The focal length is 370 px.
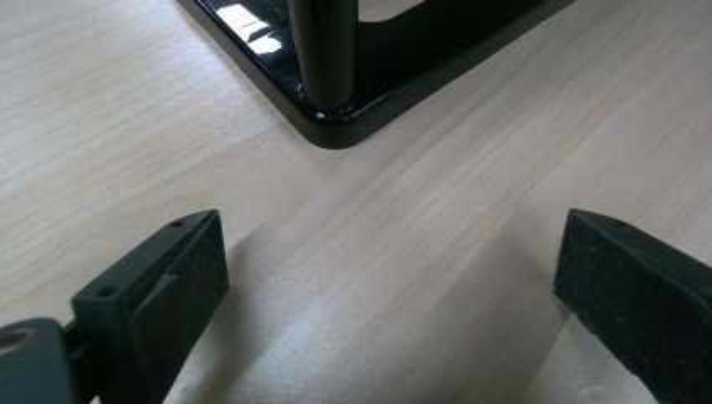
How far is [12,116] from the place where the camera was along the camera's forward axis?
0.12 m

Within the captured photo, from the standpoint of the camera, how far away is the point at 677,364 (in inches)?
2.37

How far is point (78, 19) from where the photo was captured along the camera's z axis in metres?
0.14

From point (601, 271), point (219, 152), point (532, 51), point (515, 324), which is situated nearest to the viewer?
point (601, 271)

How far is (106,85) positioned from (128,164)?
37mm

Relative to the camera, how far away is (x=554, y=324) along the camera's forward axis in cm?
9.5

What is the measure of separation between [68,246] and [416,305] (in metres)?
0.10

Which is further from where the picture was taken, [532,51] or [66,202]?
[532,51]

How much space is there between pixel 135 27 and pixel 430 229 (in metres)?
0.14

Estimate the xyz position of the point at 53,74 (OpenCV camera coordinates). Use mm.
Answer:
(-110, -46, 131)

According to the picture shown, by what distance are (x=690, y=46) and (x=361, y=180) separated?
5.64 inches

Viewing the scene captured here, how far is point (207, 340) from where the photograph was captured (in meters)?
0.09

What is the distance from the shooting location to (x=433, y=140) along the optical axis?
12.1 centimetres

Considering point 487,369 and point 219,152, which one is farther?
point 219,152

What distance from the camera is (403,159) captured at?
117 mm

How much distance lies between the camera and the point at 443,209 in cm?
10.9

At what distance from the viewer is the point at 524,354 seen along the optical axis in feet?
0.30

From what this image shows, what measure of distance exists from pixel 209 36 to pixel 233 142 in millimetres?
53

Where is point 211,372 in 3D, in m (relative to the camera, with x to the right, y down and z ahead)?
(-0.035, 0.042, 0.088)

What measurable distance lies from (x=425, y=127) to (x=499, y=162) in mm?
27

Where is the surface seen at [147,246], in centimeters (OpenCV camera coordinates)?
(-3.9, 0.8, 6.8)

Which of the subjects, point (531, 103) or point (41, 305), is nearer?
point (41, 305)

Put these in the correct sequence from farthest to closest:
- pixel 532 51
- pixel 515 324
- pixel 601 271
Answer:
pixel 532 51, pixel 515 324, pixel 601 271
